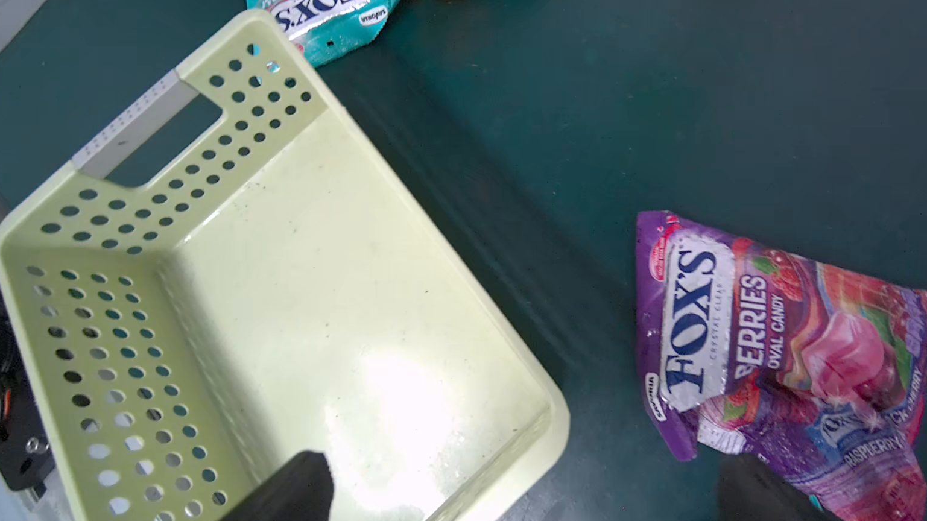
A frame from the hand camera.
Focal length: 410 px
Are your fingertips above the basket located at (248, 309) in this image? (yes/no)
No.

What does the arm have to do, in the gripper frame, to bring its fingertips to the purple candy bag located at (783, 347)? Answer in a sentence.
The hand-frame displacement from the fingertips to the purple candy bag located at (783, 347) is 12.5 cm right, 3.9 cm down and 9.2 cm forward.

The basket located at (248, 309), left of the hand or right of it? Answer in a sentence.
The basket located at (248, 309) lies to the gripper's left.

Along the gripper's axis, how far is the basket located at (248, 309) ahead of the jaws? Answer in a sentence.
Depth-wise, along the approach, the basket located at (248, 309) lies in front of the fingers by 18.3 cm.

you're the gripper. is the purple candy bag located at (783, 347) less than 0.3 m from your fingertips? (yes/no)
yes

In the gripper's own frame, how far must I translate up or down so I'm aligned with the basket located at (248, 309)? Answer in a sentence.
The gripper's vertical error to the basket located at (248, 309), expressed in its own frame, is 8.4 cm down.

